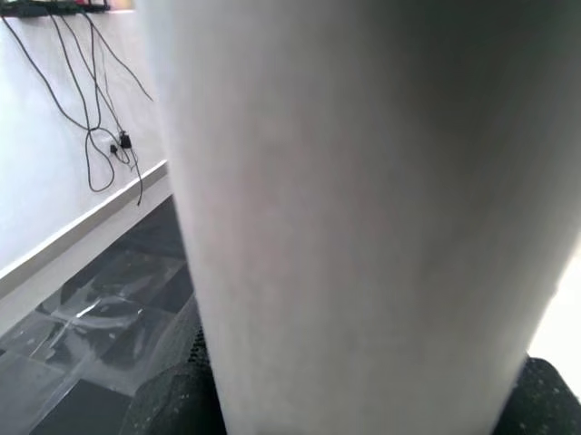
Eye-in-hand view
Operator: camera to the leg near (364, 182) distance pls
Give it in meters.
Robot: 0.042 meters
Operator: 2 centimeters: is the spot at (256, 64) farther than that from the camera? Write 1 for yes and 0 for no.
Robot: 1
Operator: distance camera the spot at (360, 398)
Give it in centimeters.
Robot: 5.8 centimeters
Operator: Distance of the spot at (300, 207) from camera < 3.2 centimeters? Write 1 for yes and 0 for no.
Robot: 0
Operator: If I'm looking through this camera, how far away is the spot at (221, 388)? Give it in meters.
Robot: 0.068 meters
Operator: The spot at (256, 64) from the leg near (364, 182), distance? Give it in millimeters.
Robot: 18 millimeters
